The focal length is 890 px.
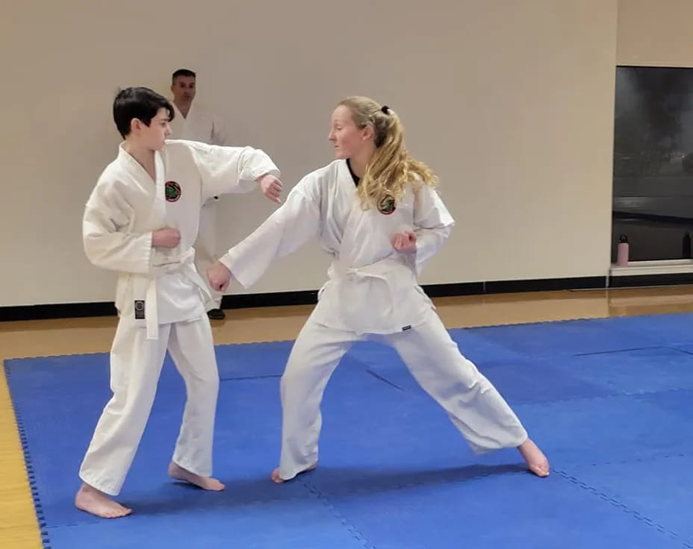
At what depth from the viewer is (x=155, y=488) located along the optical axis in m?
3.28

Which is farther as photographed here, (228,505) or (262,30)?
(262,30)

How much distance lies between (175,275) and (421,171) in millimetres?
988

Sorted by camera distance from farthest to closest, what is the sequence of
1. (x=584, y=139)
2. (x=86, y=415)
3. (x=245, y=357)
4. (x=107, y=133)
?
(x=584, y=139) > (x=107, y=133) > (x=245, y=357) > (x=86, y=415)

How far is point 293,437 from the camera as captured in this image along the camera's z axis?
332 cm

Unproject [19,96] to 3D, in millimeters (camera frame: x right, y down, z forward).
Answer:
(-2371, -1290, 6430)

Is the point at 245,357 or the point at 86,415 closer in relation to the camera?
the point at 86,415

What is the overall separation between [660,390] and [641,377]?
280mm

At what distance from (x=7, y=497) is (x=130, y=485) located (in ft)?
1.42

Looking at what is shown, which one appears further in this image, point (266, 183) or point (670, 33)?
point (670, 33)

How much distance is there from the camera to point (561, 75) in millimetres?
7875

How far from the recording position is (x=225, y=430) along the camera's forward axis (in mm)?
3979

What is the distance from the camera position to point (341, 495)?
3.19 meters

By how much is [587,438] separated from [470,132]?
14.1 feet

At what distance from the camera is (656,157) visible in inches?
338

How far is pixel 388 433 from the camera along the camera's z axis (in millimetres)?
3918

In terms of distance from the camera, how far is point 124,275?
309 centimetres

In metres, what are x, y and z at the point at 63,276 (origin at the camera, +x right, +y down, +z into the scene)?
(-2.14, 0.01, 6.70)

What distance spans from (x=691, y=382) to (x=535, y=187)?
344cm

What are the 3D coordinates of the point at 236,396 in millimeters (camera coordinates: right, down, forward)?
(-567, 628, 4570)

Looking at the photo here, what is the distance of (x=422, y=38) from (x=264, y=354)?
10.8 feet

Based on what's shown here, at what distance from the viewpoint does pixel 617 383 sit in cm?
477

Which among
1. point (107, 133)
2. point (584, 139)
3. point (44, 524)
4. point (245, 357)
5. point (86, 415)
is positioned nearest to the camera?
point (44, 524)
